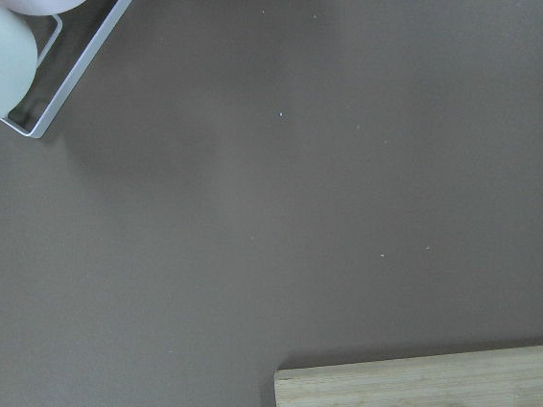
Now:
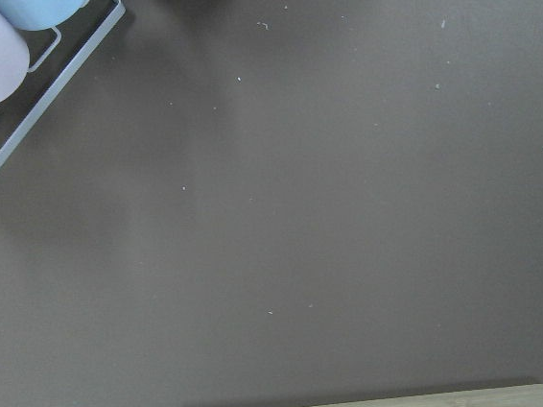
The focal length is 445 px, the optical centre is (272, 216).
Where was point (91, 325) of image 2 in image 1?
[184, 270]
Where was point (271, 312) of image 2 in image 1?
[383, 254]
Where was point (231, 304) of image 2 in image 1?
[339, 246]
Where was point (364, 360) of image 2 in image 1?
[487, 306]
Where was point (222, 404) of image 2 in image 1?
[329, 353]
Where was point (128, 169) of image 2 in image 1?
[216, 92]
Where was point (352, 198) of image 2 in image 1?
[479, 122]
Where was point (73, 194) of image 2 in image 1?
[155, 122]
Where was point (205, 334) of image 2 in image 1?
[310, 278]
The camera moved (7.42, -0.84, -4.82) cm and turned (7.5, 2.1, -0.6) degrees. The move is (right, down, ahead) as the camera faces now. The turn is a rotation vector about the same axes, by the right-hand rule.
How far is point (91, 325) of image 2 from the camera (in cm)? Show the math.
Same point in image 1: (184, 270)
Lens distortion: small
With the camera's turn undone = (184, 270) rotated by (-7.5, -2.1, 0.6) degrees = (164, 330)
Shift in x = 164 - 91 = 73 px
Pixels from centre = 164 - 272 = -108 px
Depth = (focal length * move right - pixels from centre * move ahead) / shift = (445 * 7.42 - (-108) * (-4.82)) / 73 = (3301.9 - 520.56) / 73 = 2781.34 / 73 = 38.1 cm
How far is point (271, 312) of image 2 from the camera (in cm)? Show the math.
Same point in image 1: (383, 254)
Lens distortion: small
With the camera's turn undone = (383, 254) rotated by (-7.5, -2.1, 0.6) degrees = (367, 314)
Shift in x = 367 - 271 = 96 px
Pixels from centre = 367 - 272 = 95 px
Depth = (focal length * move right - pixels from centre * move ahead) / shift = (445 * 7.42 - 95 * (-4.82)) / 96 = (3301.9 - (-457.9)) / 96 = 3759.8 / 96 = 39.2 cm
